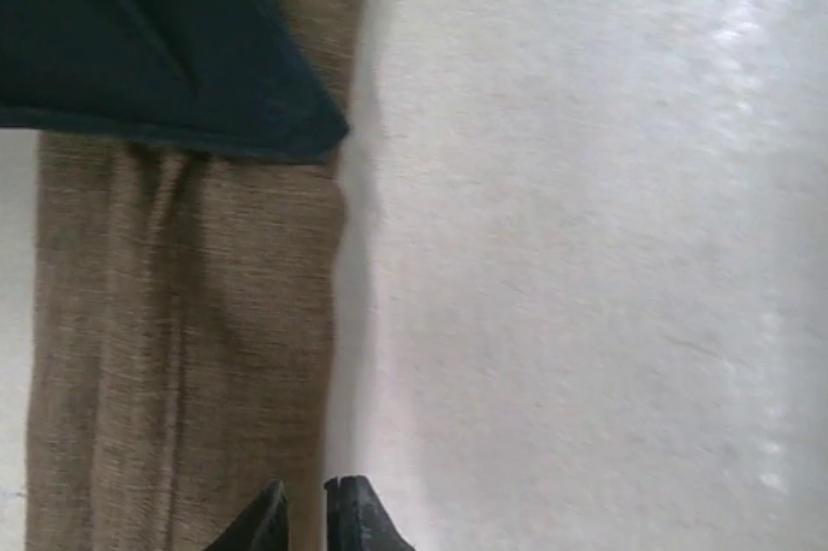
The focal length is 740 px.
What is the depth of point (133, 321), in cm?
18.6
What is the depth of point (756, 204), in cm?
17.4
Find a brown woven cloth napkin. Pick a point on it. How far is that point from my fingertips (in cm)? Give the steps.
Where the fingertips would meet: pixel (318, 496), depth: about 14.8 cm
Brown woven cloth napkin: pixel (186, 238), depth: about 18.2 cm
Ahead = object depth - fingertip depth = 18.2 - 14.8 = 3.4 cm
Right of the fingertips: about -3.4 cm
Down from the fingertips: about -5.7 cm
Total distance = sqrt(ahead^2 + right^2 + down^2) = sqrt(3.4^2 + (-3.4)^2 + (-5.7)^2) = 7.5 cm
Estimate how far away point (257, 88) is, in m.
0.157
